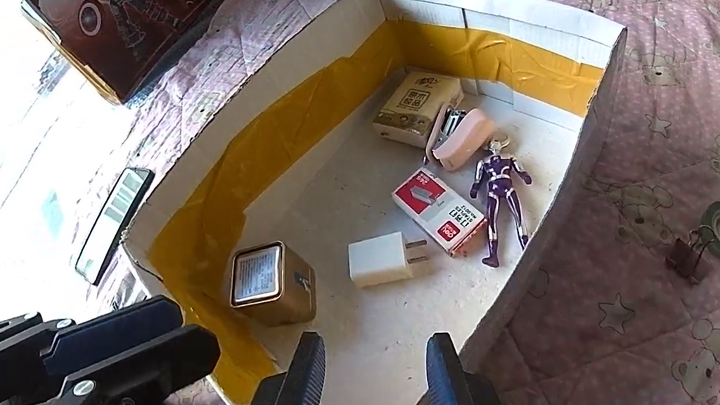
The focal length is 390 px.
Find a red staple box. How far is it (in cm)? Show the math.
Pixel: (438, 210)
Endpoints: (420, 227), (455, 191)
Apparent size = √((455 - 420)² + (227 - 191)²) = 50 px
Actual size ≈ 3.9 cm
Depth = focal length · actual size / apparent size = 390 · 3.9 / 50 = 30.4 cm
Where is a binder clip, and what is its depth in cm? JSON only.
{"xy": [684, 254], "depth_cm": 21.6}
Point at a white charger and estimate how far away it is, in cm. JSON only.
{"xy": [384, 258], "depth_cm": 27.7}
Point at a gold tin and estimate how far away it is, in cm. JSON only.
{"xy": [267, 282], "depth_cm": 26.5}
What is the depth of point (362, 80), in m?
0.349
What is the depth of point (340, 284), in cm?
30.4
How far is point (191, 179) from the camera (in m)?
0.265
